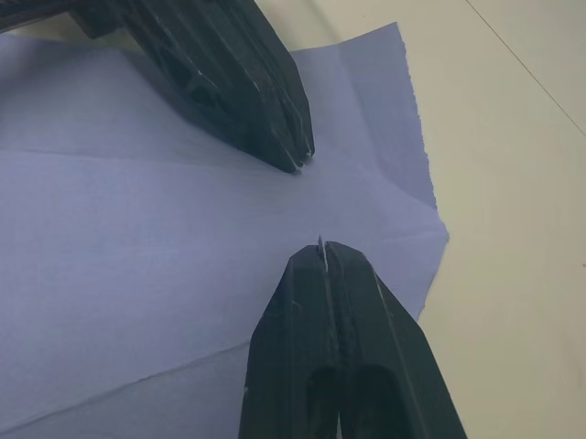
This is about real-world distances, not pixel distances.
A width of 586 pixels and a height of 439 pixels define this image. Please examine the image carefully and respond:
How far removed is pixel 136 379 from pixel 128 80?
3.42 inches

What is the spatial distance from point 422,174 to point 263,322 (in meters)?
0.09

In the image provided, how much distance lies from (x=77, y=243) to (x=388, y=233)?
0.289 ft

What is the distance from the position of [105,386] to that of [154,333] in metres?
0.01

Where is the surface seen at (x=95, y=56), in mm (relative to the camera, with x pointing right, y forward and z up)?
(-61, 110, 50)

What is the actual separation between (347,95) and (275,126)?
48 mm

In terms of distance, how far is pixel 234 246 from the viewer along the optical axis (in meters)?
0.10

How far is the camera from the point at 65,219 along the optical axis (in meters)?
0.09

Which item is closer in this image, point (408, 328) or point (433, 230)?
point (408, 328)

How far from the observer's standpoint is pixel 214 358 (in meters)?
0.08

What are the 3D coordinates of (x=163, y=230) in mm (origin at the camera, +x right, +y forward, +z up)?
(-34, 93, -3)

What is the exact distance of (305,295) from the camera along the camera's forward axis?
0.225ft

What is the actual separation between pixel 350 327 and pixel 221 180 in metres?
0.06

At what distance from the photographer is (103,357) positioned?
75mm

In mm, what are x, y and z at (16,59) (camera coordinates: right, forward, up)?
(-79, 101, 45)

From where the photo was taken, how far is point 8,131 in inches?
3.59

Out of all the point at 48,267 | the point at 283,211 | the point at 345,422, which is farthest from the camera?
the point at 283,211

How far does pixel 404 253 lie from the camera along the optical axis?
4.47 inches

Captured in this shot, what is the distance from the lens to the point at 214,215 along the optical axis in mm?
101

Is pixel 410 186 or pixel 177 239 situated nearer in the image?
pixel 177 239

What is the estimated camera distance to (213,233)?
0.10 m

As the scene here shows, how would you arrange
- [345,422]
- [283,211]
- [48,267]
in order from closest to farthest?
[345,422] → [48,267] → [283,211]

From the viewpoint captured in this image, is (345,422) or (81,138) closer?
(345,422)
